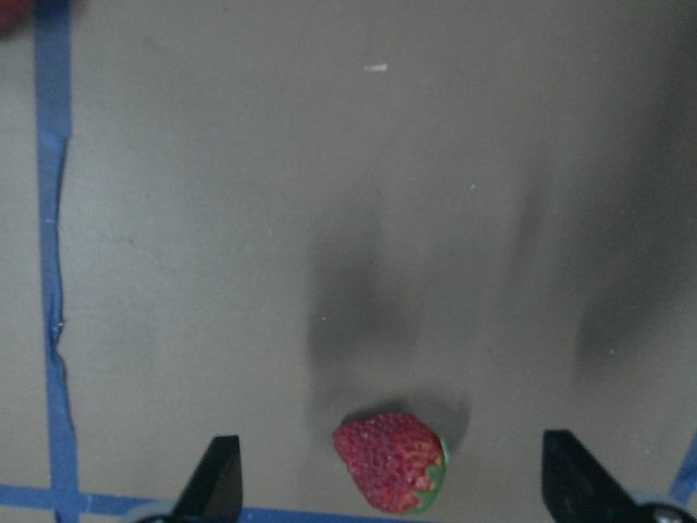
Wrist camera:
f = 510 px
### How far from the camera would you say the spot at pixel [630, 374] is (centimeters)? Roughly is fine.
about 18cm

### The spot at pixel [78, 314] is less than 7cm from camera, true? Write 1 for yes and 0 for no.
0

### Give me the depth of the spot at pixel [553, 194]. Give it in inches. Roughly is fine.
about 6in

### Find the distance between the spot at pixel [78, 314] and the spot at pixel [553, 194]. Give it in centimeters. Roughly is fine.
about 16cm

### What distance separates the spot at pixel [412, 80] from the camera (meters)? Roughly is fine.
about 0.15m

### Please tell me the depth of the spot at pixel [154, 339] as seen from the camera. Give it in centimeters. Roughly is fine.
about 17cm

